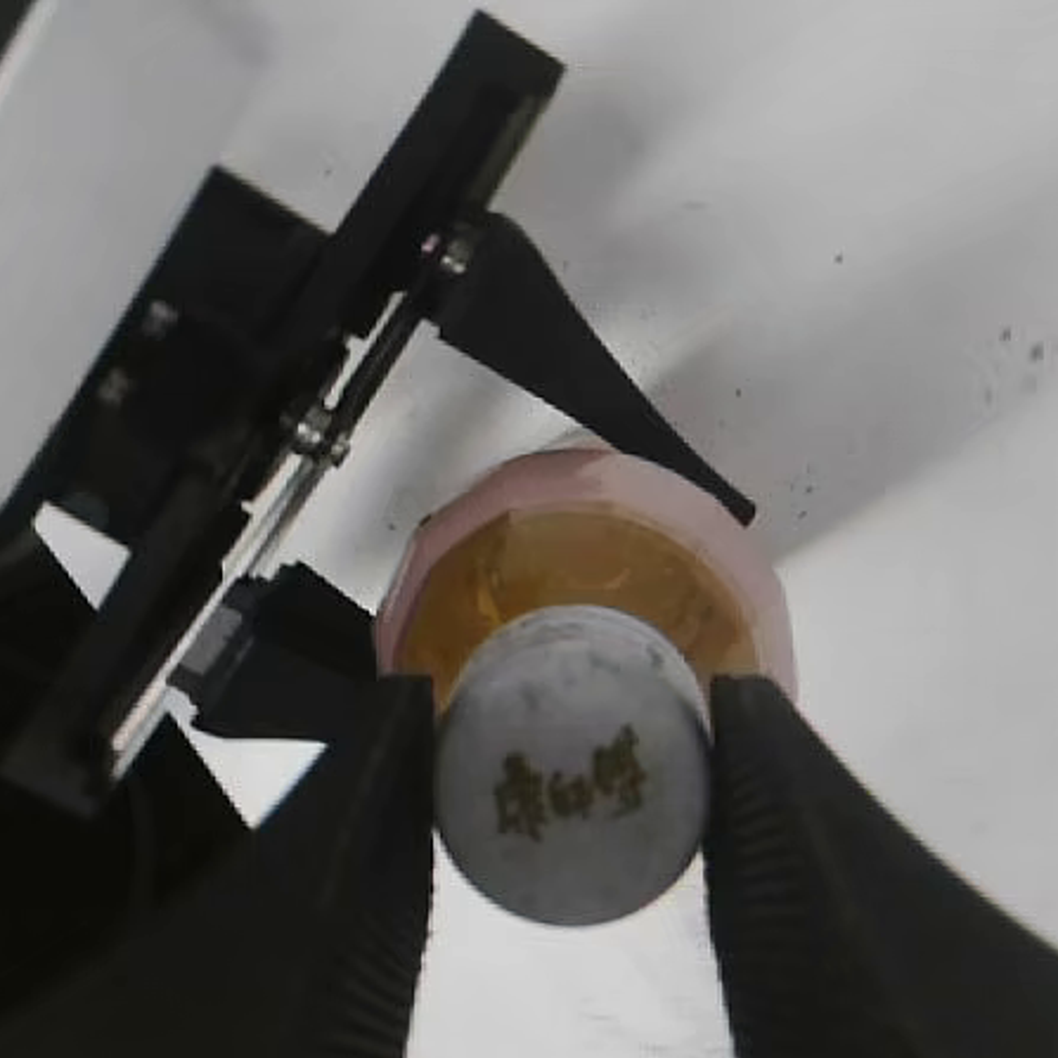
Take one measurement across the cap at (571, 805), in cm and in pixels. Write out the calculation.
Physical span ≈ 3.0 cm
Edges: (571, 607), (571, 926)
Span in pixels = 926 − 607 = 319 px
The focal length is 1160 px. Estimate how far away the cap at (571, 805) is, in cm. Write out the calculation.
Depth = focal length × physical span / span in pixels = 1160 × 3.0 / 319 = 10.9 cm
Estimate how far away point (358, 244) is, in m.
0.188
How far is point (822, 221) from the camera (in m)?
0.316
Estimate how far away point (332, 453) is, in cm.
20.4
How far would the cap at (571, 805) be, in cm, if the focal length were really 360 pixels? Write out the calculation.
Depth = focal length × physical span / span in pixels = 360 × 3.0 / 319 = 3.4 cm
